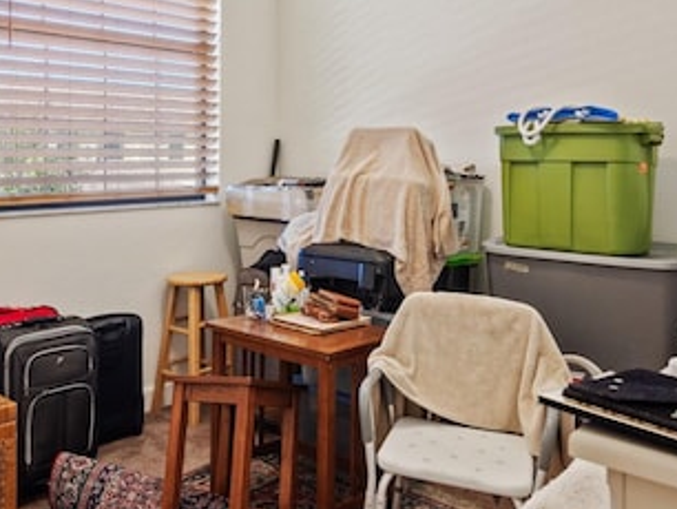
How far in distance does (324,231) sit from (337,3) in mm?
1395

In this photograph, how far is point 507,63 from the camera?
128 inches

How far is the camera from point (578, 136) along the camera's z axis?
260cm

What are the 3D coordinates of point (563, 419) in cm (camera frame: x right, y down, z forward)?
(57, 41, 207)

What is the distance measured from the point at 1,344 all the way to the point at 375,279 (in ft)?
4.45

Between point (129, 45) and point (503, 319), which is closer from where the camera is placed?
point (503, 319)

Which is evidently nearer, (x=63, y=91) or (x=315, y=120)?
(x=63, y=91)

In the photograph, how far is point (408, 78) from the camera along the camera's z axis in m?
3.59

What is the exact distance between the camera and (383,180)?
2988 mm

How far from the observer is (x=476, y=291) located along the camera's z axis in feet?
11.3

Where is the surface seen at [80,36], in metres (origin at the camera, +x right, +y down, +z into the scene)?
(-1.13, -0.96, 3.24)

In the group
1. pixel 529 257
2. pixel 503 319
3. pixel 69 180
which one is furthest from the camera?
pixel 69 180

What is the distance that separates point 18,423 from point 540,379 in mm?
1789

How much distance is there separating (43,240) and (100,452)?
89cm

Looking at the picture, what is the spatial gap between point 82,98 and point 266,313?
1.35m

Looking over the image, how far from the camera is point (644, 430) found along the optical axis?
30.0 inches

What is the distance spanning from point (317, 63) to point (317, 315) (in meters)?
1.76

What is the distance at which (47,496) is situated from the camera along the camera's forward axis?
2.81 metres

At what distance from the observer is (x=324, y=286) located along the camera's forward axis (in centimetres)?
306

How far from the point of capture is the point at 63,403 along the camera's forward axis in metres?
2.87

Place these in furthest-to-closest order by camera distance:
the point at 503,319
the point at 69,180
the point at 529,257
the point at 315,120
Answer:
1. the point at 315,120
2. the point at 69,180
3. the point at 529,257
4. the point at 503,319

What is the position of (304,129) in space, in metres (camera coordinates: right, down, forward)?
(-0.19, -0.68, 4.07)
